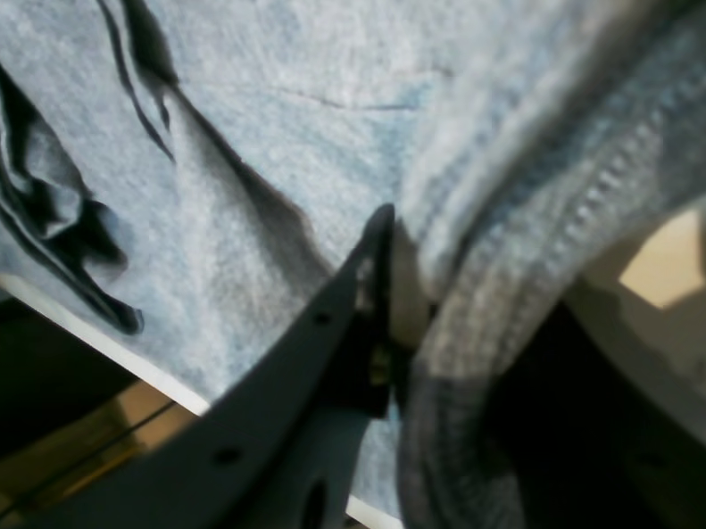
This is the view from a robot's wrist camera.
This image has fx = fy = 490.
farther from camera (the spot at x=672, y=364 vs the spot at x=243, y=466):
the spot at x=672, y=364
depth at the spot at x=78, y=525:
0.051 m
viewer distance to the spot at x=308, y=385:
0.070 m
